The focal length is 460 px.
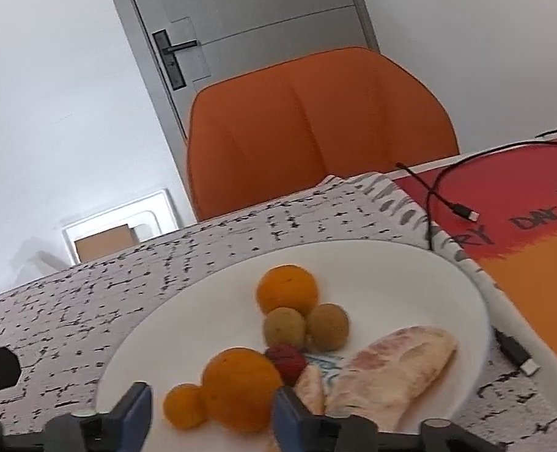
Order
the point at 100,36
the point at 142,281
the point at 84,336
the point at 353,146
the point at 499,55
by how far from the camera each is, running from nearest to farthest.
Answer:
the point at 84,336 → the point at 142,281 → the point at 353,146 → the point at 499,55 → the point at 100,36

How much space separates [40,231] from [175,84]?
2.713 feet

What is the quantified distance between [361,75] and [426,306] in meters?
0.655

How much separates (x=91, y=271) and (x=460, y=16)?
1.066m

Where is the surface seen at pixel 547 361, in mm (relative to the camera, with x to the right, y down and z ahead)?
(137, 61, 192)

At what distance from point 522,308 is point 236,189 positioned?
539 millimetres

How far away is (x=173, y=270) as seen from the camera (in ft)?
1.414

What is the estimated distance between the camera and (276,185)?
77.5cm

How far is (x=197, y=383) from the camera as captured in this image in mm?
253

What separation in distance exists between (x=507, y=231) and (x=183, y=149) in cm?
149.4

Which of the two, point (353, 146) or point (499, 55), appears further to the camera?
point (499, 55)

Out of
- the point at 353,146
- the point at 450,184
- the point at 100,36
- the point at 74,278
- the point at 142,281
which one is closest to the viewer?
the point at 142,281

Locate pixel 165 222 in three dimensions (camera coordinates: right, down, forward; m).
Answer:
(-0.442, -0.017, 1.768)

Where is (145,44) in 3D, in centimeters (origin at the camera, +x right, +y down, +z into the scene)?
(-46.6, -68.8, 155.8)

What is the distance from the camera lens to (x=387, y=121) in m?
0.795

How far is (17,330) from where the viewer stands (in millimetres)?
412

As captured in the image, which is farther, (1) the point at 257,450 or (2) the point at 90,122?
(2) the point at 90,122

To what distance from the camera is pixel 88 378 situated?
0.971 ft

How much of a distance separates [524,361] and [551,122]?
33.42 inches

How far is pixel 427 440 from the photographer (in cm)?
8.0

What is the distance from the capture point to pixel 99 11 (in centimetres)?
149.8

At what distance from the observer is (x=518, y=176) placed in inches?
17.55

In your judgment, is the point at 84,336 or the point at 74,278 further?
the point at 74,278
